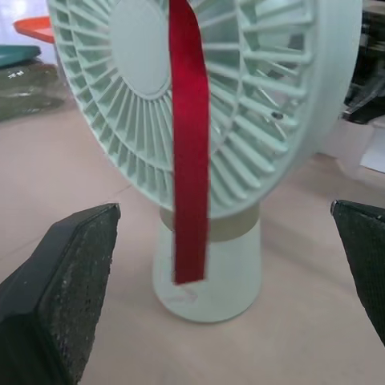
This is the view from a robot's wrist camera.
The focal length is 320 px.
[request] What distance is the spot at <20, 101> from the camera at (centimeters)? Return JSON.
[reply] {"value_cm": 51.0}
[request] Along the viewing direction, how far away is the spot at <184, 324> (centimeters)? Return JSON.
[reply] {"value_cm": 22.7}
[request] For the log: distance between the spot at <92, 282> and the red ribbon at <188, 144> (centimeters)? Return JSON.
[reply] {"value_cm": 5.1}
